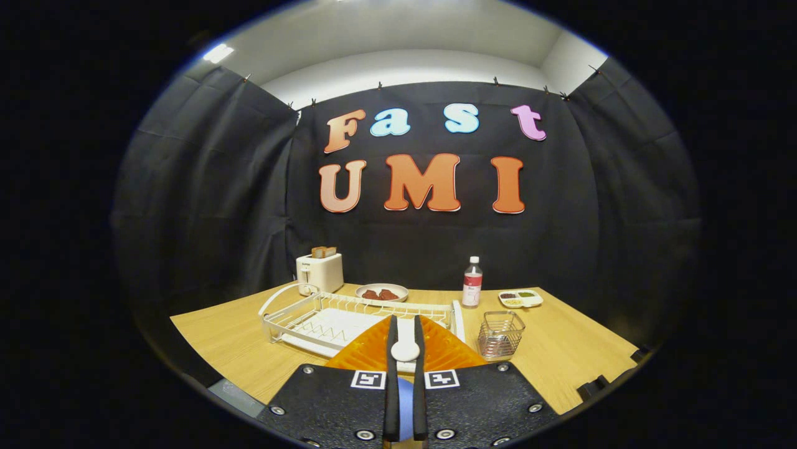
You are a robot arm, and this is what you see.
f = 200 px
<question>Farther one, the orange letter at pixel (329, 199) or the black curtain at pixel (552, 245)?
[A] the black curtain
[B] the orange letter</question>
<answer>[B] the orange letter</answer>
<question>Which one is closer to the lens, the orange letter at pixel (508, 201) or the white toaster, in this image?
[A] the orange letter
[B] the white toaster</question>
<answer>[B] the white toaster</answer>
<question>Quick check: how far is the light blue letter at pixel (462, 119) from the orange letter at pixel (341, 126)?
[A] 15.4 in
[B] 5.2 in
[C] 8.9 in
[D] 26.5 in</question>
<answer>[D] 26.5 in</answer>
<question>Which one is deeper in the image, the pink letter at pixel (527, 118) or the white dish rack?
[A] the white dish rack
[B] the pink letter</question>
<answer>[B] the pink letter</answer>
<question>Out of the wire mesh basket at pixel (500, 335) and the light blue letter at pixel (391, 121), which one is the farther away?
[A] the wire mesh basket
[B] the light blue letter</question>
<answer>[B] the light blue letter</answer>
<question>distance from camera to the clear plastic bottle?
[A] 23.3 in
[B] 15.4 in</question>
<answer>[A] 23.3 in</answer>
